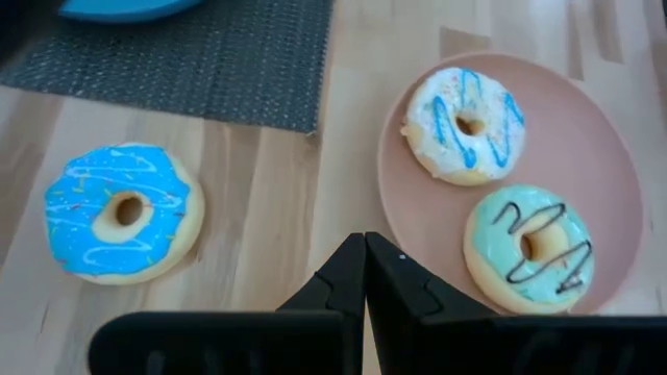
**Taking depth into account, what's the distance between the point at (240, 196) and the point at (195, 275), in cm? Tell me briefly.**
From the point at (240, 196) to the point at (195, 275) it is 5.9 cm.

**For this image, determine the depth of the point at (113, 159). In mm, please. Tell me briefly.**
Along the camera's viewing axis, the point at (113, 159) is 193 mm out.

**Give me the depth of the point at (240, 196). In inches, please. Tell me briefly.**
Seen from the camera, the point at (240, 196) lies at a depth of 9.2 in.

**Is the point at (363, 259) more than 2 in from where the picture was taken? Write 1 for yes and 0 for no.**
1

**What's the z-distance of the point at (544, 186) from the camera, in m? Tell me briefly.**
Measured from the camera, the point at (544, 186) is 0.269 m away.

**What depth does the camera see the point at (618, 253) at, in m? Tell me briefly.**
In camera coordinates, the point at (618, 253) has a depth of 0.235 m.

